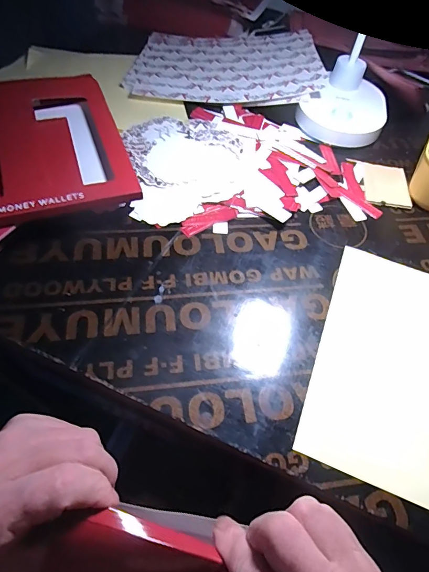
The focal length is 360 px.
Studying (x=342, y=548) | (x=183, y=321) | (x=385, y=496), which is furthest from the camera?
(x=183, y=321)

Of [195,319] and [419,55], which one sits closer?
[195,319]

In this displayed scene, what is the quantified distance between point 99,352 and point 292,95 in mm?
422

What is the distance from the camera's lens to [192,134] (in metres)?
0.45

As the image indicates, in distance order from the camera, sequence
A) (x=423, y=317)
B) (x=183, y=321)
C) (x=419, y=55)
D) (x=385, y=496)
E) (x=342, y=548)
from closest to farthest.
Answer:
(x=342, y=548)
(x=385, y=496)
(x=183, y=321)
(x=423, y=317)
(x=419, y=55)

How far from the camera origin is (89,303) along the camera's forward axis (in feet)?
1.04

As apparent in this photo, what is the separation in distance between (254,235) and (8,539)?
30.3 centimetres

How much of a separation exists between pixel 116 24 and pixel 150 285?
0.59 metres

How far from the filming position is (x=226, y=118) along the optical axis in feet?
1.62

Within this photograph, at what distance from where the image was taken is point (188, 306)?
32.5 cm

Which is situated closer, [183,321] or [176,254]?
[183,321]

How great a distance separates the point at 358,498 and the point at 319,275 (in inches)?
7.46

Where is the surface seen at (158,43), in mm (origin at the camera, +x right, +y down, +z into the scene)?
(-93, -399, 599)

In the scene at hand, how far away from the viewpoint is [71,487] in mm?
185

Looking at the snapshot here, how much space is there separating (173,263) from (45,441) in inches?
7.45

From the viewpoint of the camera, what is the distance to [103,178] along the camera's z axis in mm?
369

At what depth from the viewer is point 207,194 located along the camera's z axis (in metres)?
0.40

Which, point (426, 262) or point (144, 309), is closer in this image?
point (144, 309)

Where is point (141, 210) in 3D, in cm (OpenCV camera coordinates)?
(-7.8, -8.1, 38.7)

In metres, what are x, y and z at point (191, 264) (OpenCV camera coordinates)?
(-0.022, -0.021, 0.351)

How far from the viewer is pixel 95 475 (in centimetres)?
20.0

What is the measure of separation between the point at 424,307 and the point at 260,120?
12.20 inches

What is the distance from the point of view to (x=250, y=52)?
1.897ft
